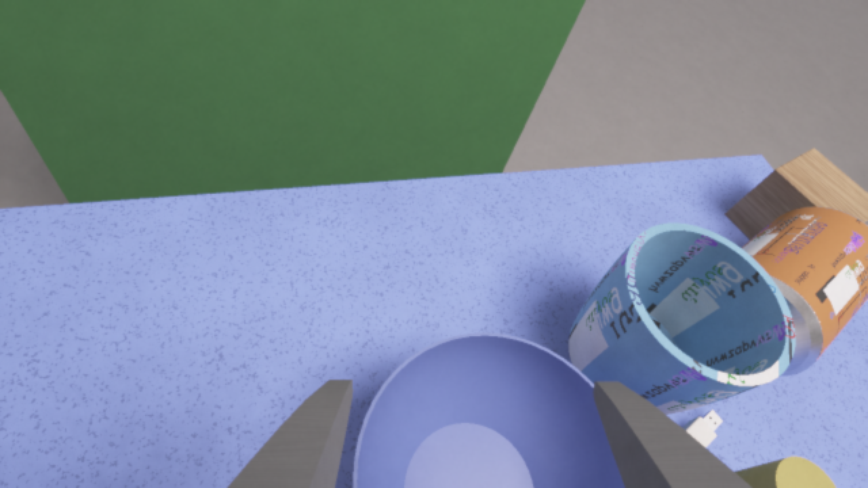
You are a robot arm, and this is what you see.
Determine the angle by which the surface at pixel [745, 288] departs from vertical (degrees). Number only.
1
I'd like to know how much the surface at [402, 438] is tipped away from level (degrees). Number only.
50
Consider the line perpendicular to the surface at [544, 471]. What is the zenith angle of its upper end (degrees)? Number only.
47
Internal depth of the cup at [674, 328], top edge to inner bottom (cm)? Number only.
7.5
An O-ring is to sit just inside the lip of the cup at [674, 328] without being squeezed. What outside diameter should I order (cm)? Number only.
8.1
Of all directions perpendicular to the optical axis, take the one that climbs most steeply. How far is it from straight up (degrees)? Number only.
54
